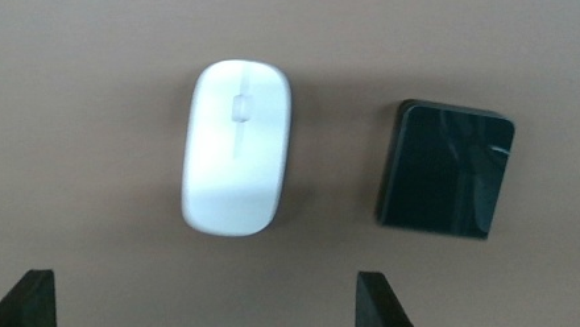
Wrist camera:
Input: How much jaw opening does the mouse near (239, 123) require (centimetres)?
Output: about 6.2 centimetres
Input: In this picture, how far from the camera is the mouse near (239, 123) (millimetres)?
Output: about 310 millimetres
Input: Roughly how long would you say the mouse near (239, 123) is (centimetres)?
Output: about 11.5 centimetres
